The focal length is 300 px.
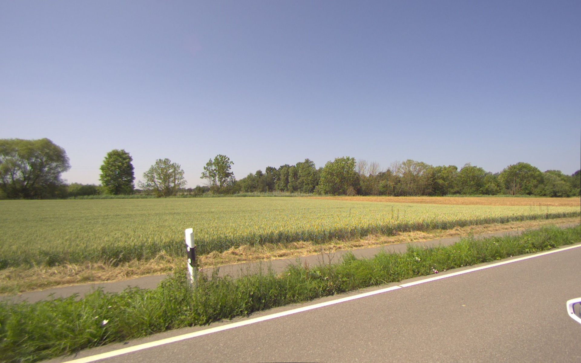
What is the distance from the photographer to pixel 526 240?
8.15 m

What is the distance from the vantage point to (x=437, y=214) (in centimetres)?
1600

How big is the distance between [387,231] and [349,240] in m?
3.28

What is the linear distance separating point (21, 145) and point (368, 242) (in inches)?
3567

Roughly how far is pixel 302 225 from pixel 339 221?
2.00m

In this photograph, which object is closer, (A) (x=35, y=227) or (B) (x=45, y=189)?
(A) (x=35, y=227)

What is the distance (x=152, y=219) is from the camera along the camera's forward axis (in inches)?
566

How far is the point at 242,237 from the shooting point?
9.62 m

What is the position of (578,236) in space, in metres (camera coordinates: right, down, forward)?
(9.38, 1.66, 9.79)

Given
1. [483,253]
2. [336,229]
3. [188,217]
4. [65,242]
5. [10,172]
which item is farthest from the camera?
[10,172]

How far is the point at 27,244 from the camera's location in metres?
7.46

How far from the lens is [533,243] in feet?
26.8

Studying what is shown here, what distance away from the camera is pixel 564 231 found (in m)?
9.64

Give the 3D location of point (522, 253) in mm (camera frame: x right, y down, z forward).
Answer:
(5620, 1648, 7299)

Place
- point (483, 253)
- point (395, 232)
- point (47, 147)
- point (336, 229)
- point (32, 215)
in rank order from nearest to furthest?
point (483, 253) → point (336, 229) → point (395, 232) → point (32, 215) → point (47, 147)

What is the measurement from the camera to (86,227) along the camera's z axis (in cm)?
1150

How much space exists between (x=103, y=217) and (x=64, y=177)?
78.2 m

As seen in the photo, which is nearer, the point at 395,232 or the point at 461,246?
the point at 461,246

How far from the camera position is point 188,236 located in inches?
347

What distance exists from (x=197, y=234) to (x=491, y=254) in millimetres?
7855

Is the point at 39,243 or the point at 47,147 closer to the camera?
the point at 39,243

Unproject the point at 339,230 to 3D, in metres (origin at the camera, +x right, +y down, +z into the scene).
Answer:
(1.80, 1.76, 11.58)

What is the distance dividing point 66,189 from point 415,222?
91814mm
